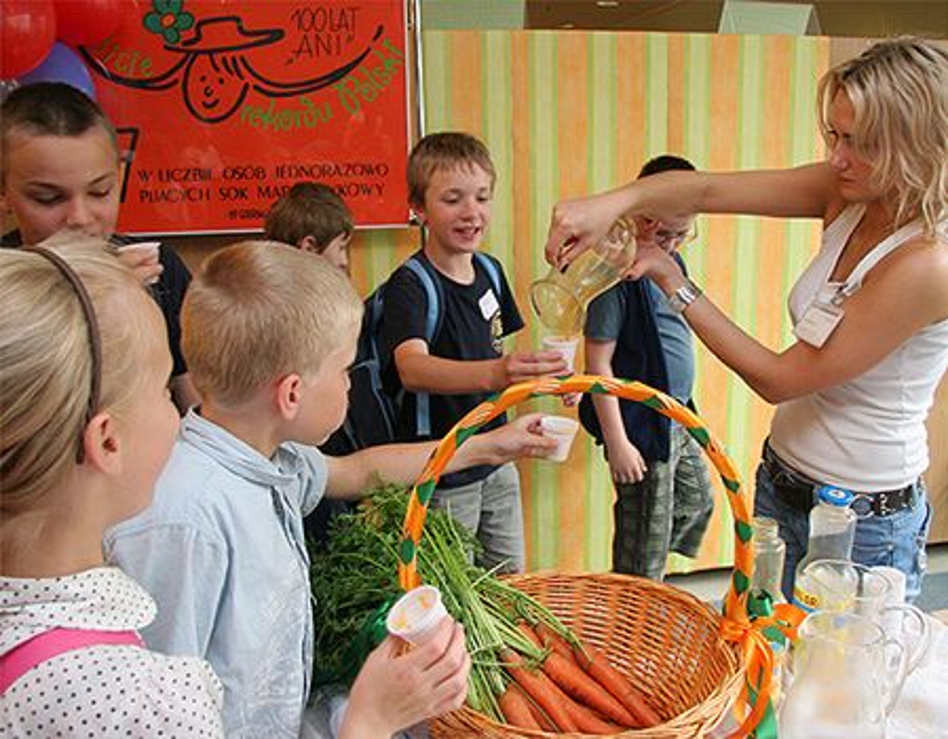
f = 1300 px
[request] Taking 0.8 m as the threshold, is the glass pitcher near x=870, y=602 beyond it from the camera?
[reply] Yes
[request] Which sits further from the lens, the plastic cup near x=416, y=615 or the balloon near x=62, y=70?
[reply] The balloon
[request] Which one is closer up, the point at x=159, y=444 or the carrot near x=585, y=689?
[reply] The point at x=159, y=444
[request] If I'm looking through this camera, how far away is the black backpack near x=372, y=366? I need it in m.
[reply] Around 2.49 m
[request] How far off is the point at x=744, y=110 from whoever took this picture? I need it in m.
[reply] Around 3.22 m
